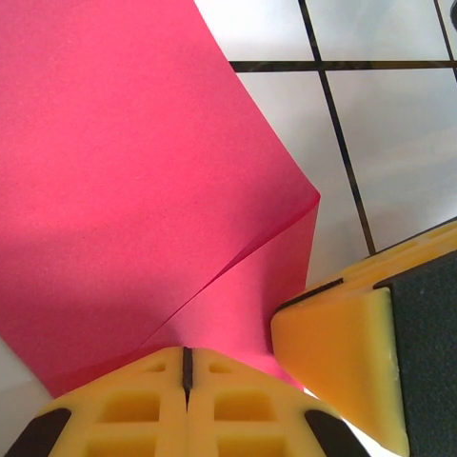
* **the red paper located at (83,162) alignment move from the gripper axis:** Left: 2.6 cm, up: 4.6 cm
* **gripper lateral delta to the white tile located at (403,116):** Right: 9.3 cm
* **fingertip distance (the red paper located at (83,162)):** 5.7 cm
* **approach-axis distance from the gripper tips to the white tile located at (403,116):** 9.8 cm
